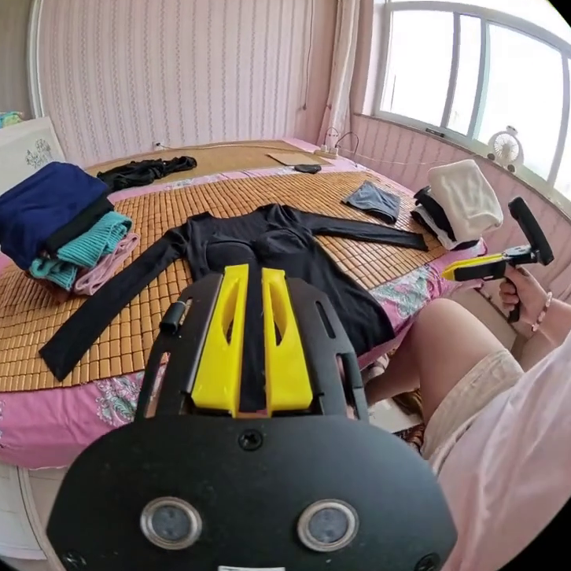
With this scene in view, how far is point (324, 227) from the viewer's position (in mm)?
825

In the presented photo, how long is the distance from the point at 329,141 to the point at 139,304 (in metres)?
2.590

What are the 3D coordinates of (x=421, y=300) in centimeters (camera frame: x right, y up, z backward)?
(44.5, -5.4, -65.9)

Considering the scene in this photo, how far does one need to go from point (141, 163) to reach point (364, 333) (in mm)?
1554

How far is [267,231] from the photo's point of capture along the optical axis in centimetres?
78.9

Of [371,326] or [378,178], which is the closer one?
[371,326]

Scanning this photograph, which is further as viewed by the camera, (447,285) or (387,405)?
(387,405)

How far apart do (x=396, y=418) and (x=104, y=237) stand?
4.433 ft

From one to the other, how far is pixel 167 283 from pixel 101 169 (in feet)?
5.708

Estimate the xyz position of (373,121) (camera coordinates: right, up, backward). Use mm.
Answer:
(1021, 1731, -1900)

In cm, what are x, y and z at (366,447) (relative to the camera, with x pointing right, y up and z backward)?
(2.3, -4.3, -4.9)

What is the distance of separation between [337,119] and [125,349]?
109.38 inches

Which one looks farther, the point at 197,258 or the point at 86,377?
the point at 197,258

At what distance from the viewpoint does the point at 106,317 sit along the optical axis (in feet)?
1.431

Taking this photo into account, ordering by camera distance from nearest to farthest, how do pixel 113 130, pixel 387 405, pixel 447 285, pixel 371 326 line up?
pixel 371 326 < pixel 447 285 < pixel 387 405 < pixel 113 130

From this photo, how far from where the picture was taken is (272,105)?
6.297 feet

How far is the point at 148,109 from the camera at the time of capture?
136.9 cm

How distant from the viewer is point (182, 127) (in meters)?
1.659

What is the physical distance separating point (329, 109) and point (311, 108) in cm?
22.0

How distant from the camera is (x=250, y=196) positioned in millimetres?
985

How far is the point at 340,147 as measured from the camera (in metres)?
2.297

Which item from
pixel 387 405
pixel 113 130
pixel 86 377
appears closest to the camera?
pixel 86 377

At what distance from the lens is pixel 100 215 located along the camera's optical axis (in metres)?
0.470
